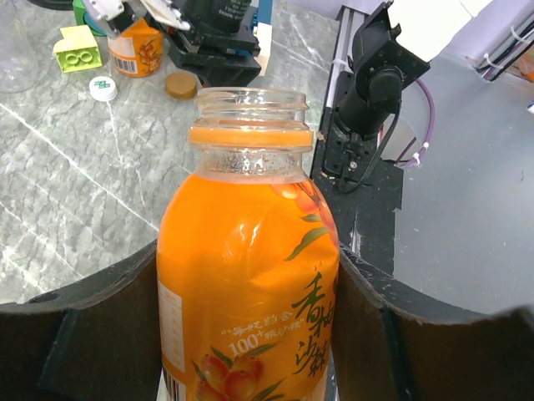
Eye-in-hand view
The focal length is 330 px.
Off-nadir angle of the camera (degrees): 31
